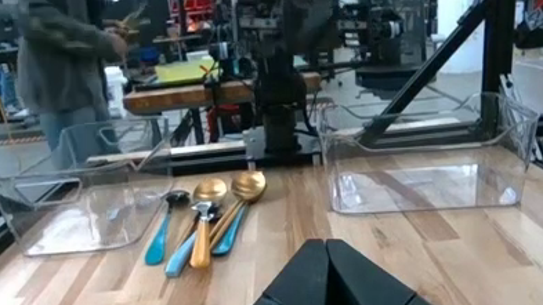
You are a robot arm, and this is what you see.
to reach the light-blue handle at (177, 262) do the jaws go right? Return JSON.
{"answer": false}
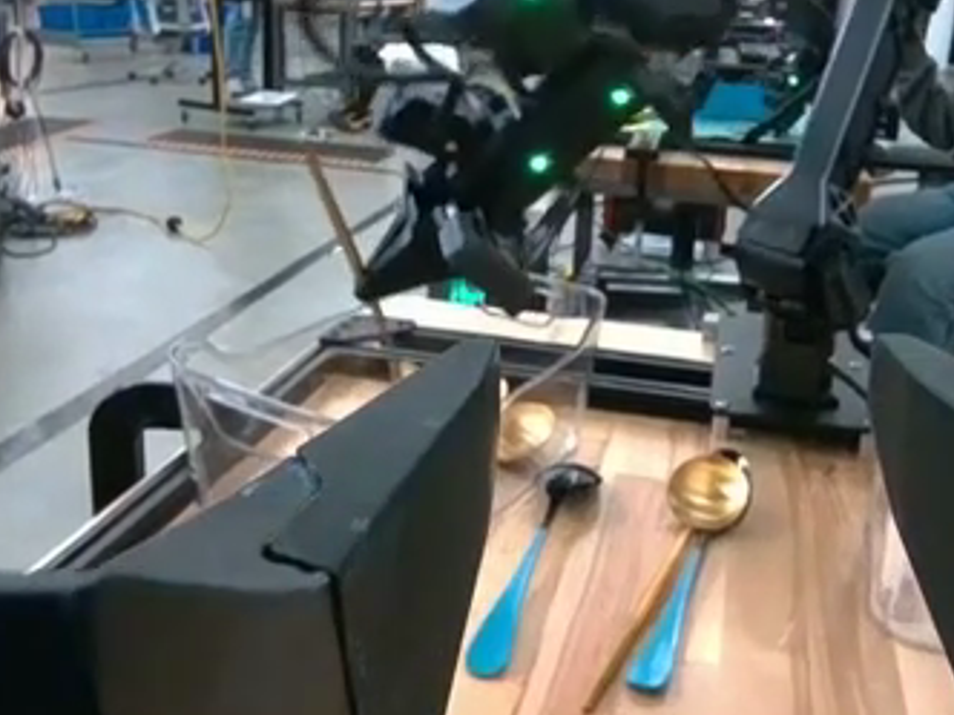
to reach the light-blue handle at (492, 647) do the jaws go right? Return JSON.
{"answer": false}
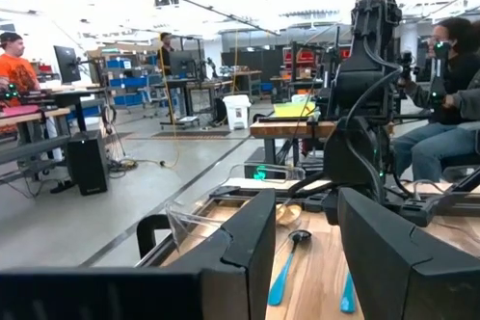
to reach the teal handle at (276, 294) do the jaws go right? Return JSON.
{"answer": false}
